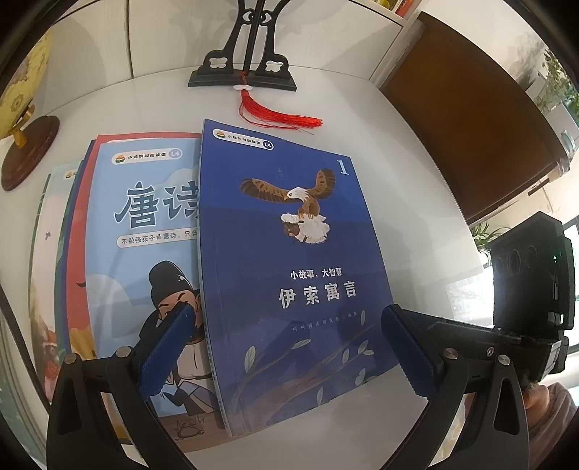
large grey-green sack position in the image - not visible
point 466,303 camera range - 8.9 inches
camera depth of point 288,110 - 10.0 inches
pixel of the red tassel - 282,118
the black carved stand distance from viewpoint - 9.6 inches
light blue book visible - Y
